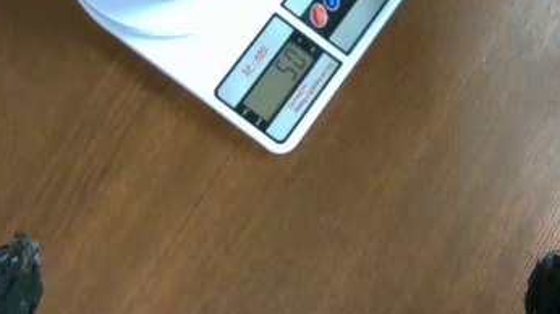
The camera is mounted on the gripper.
In the gripper's forward direction, the gap from the tips to the white scale at column 256, row 42 measures 252 millimeters.
In the pointing direction, the distance still to close between the jaws and the display at column 288, row 68 is 245 millimeters.
The arm's lateral step to align the jaws with the white scale at column 256, row 42 is 23 millimeters left.
